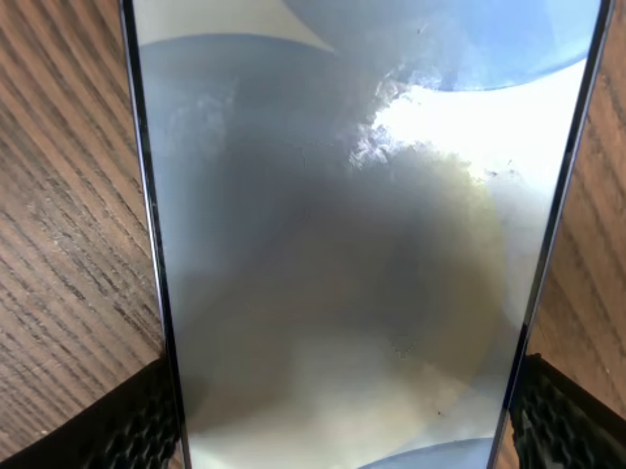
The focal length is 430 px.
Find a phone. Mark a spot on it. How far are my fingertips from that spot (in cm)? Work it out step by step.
Where the fingertips would meet: at (330, 385), depth: about 9.5 cm
Phone: at (361, 124), depth: about 7.6 cm
Forward = object depth - fingertip depth = 7.6 - 9.5 = -1.9 cm
Right of the fingertips: about 0.6 cm
Down from the fingertips: about -5.3 cm
Straight-line distance = sqrt(forward^2 + right^2 + down^2) = sqrt((-1.9)^2 + 0.6^2 + (-5.3)^2) = 5.7 cm
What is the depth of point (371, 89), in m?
0.074
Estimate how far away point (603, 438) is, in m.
0.063
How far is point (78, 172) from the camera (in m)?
0.078
